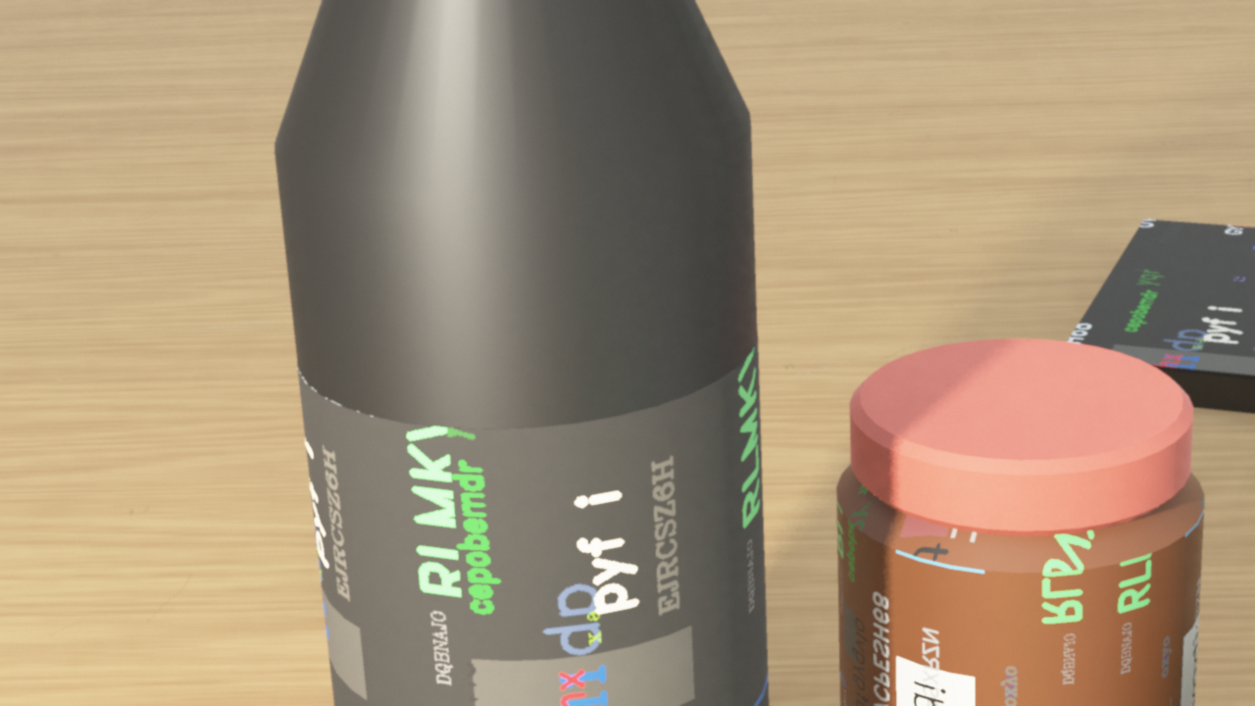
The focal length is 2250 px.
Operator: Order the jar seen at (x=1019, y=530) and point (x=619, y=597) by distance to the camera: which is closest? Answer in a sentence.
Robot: Of the jar seen at (x=1019, y=530) and point (x=619, y=597), the one in front from the camera's view is point (x=619, y=597).
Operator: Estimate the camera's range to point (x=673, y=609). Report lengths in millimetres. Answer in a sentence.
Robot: From where the picture was taken, point (x=673, y=609) is about 356 mm away.
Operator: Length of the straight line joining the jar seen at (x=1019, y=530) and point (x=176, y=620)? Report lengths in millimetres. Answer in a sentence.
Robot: The straight-line distance between the jar seen at (x=1019, y=530) and point (x=176, y=620) is 284 mm.
